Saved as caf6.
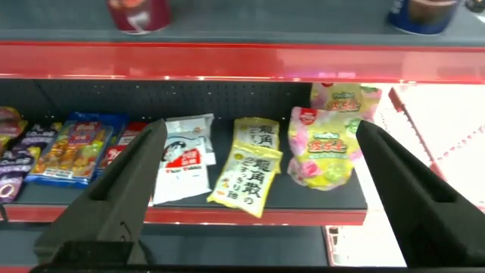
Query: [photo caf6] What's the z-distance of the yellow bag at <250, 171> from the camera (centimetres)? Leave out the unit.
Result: 62.9
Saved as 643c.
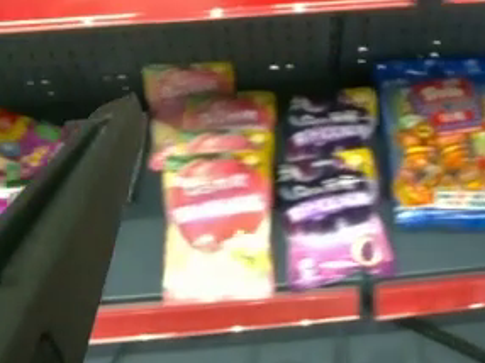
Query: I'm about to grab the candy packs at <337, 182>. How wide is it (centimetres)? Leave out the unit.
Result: 11.4
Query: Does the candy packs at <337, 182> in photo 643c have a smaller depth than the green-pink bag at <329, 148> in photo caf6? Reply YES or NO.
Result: NO
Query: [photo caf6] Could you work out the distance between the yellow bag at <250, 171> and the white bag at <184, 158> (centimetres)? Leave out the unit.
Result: 16.9
